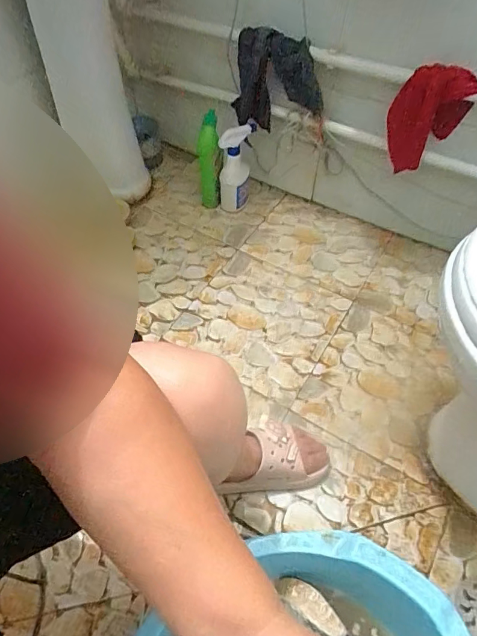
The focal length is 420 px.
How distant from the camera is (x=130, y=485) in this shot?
0.816 ft

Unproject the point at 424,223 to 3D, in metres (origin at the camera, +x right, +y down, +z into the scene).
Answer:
(0.426, -0.215, 0.965)

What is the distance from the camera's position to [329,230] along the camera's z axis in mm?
1042

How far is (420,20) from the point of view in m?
0.61

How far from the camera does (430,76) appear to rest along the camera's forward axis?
73.8 cm

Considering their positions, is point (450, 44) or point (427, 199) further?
point (427, 199)

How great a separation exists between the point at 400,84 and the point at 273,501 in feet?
2.58

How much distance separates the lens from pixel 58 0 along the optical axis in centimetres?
74.9

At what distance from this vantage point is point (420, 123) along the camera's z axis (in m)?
0.82

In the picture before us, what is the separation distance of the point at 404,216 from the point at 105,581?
0.93 metres

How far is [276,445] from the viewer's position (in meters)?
0.66

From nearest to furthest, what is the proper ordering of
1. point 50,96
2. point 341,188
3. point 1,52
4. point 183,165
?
point 1,52 → point 50,96 → point 341,188 → point 183,165

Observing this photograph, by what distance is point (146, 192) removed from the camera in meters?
1.08

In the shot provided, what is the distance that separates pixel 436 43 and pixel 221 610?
2.664 feet

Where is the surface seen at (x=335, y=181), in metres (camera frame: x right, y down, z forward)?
(0.231, -0.326, 1.009)

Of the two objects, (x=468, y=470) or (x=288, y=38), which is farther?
(x=288, y=38)

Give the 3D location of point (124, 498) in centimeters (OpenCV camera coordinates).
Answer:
(-6.7, 10.5, 24.7)

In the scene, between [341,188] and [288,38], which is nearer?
[288,38]

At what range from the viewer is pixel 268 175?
1.08 m

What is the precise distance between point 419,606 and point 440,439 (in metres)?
0.32

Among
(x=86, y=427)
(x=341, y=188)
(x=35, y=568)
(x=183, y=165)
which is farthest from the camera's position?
(x=183, y=165)

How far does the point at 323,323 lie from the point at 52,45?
2.550ft

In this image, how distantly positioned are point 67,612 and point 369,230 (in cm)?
96.0
